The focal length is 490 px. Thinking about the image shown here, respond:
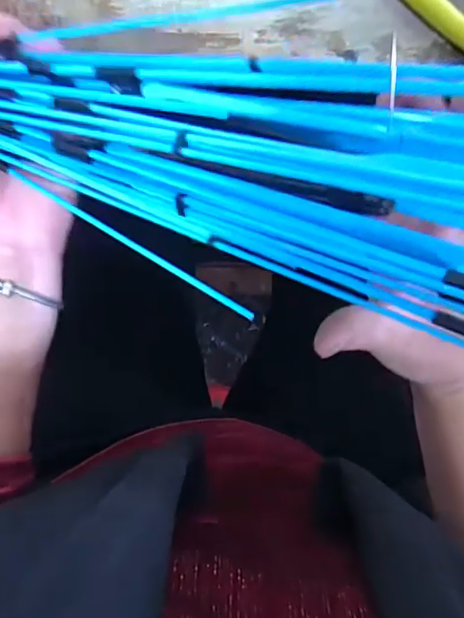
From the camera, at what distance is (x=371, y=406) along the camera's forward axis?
444 millimetres

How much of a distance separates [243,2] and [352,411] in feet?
1.075

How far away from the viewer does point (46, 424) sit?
41.9 cm

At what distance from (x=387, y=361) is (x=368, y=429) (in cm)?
21.3

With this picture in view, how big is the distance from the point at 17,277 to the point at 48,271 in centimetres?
1.5

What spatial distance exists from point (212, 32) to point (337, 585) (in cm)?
29.1

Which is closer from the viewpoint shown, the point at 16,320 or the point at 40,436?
the point at 16,320

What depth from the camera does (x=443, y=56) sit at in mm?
304

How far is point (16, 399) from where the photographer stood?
0.807ft

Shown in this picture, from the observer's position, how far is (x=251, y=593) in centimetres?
16.9

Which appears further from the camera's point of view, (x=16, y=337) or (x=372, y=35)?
(x=372, y=35)

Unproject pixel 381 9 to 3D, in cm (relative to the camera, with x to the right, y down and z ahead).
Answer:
(8.6, -17.1, 30.2)

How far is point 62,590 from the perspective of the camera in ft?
0.472

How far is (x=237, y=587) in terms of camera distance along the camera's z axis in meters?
0.171

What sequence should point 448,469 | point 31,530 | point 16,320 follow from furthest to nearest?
point 448,469 → point 16,320 → point 31,530

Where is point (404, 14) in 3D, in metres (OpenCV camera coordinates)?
(0.100, -0.169, 0.303)

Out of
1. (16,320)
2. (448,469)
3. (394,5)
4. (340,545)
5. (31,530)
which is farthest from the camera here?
(394,5)

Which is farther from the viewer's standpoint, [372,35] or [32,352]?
[372,35]

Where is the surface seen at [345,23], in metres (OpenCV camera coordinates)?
(0.065, -0.163, 0.300)

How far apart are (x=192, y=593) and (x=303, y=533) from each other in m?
0.065

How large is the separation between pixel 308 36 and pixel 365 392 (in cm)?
28.7

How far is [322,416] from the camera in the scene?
1.525 feet

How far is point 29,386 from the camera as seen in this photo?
0.252 m
